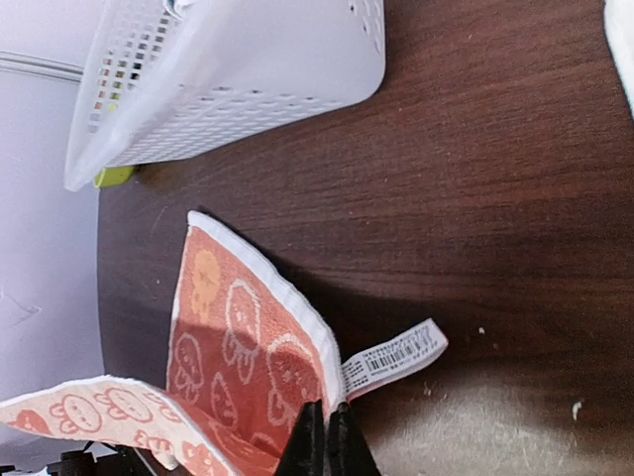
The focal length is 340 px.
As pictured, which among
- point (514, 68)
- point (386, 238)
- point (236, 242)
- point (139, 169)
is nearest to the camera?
point (514, 68)

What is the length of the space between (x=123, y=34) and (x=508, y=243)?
0.32m

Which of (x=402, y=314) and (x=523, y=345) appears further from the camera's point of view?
(x=402, y=314)

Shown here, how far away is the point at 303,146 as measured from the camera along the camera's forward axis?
0.590 ft

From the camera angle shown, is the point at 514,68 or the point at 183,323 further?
the point at 183,323

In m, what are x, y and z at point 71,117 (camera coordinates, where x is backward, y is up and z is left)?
(-0.565, 0.260, 0.551)

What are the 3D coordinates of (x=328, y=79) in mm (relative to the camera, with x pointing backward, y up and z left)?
(-116, 58, -2)

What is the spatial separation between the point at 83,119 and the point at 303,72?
0.712 feet

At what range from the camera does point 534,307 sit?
3.92 inches

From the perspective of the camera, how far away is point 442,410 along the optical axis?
119 mm

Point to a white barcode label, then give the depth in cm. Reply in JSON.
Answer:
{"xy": [395, 352], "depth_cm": 12.7}

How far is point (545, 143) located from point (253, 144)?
0.560 ft

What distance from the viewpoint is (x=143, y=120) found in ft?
0.25

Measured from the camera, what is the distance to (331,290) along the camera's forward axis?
0.16 meters

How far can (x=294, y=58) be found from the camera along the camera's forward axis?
0.304 ft

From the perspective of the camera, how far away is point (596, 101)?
8.4 centimetres

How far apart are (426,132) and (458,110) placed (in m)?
0.02

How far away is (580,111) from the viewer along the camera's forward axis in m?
0.09
